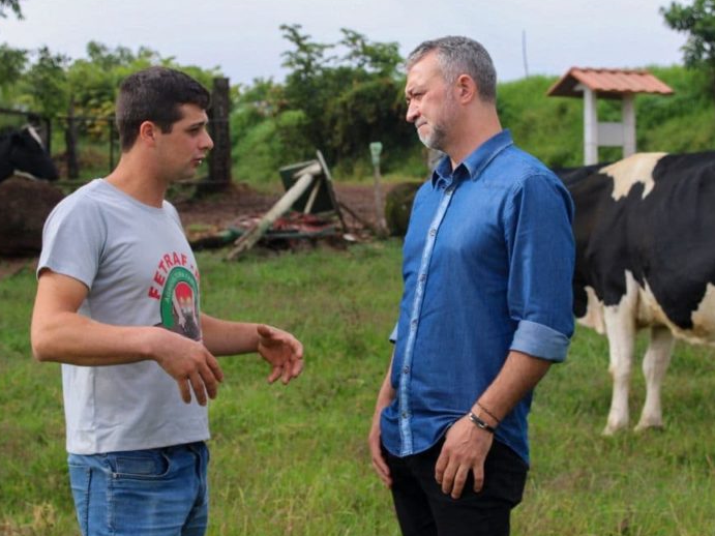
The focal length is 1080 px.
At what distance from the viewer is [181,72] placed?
8.98ft

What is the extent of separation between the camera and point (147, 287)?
255 centimetres

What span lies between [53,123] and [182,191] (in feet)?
22.8

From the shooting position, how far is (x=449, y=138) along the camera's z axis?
2.72 metres

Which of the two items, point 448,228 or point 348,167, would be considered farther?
point 348,167

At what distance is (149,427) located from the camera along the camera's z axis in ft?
8.35

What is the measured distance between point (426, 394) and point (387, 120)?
67.1 feet

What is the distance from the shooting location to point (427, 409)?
2.68 m

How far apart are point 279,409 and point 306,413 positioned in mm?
178

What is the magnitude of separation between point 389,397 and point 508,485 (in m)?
0.46

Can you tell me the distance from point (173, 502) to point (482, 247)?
0.95 metres

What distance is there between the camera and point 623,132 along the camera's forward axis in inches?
397

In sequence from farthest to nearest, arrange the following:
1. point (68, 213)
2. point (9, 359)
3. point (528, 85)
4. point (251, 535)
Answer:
point (528, 85), point (9, 359), point (251, 535), point (68, 213)

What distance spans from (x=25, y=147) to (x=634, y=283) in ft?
29.7

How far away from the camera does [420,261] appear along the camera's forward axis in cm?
277

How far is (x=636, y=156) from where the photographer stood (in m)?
6.71

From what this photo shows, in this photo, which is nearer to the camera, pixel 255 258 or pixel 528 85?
pixel 255 258

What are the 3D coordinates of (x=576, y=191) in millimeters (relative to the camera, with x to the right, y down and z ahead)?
(1416, -491, 6978)

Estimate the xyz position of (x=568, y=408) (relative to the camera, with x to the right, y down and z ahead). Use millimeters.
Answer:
(1285, 853, 6606)

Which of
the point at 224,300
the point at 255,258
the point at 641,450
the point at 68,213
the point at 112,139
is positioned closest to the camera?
the point at 68,213

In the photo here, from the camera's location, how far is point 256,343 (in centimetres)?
294

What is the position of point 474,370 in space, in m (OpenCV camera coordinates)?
(0.28, 0.25, 2.62)

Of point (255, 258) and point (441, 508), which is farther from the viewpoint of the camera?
point (255, 258)
